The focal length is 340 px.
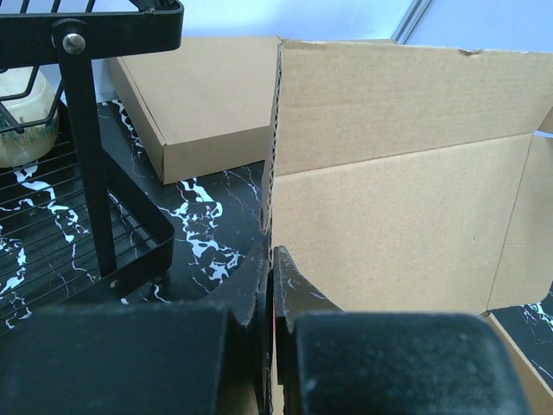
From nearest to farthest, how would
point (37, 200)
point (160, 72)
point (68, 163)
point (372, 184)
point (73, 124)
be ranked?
point (73, 124)
point (372, 184)
point (37, 200)
point (68, 163)
point (160, 72)

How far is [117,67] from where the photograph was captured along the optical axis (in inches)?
15.54

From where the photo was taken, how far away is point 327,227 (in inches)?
7.19

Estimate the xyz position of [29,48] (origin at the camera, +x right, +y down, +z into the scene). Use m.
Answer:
(-0.087, -0.057, 0.117)

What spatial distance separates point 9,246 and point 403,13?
0.830 m

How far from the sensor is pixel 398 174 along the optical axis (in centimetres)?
19.5

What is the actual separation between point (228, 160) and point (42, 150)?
7.59 inches

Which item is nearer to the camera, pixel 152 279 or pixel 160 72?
pixel 152 279

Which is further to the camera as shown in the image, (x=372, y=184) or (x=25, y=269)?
(x=25, y=269)

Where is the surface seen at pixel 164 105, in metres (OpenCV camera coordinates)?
(-0.125, -0.115, 0.369)

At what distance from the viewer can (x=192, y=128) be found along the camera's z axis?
364mm

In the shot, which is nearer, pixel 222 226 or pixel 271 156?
pixel 271 156

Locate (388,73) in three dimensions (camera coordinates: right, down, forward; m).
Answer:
(0.050, -0.063, 0.152)

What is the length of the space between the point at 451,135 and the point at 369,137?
0.228ft

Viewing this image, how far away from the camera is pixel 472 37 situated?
0.675 meters

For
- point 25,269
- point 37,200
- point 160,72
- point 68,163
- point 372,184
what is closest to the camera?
point 372,184

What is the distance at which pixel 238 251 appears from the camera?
14.43 inches

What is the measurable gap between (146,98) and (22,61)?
0.872 ft

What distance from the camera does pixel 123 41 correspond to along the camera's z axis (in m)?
0.138

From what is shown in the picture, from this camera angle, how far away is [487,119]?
0.216 meters

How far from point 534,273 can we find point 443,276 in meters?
0.139

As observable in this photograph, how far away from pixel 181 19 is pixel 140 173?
26.3cm

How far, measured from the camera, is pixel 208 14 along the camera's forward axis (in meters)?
0.461
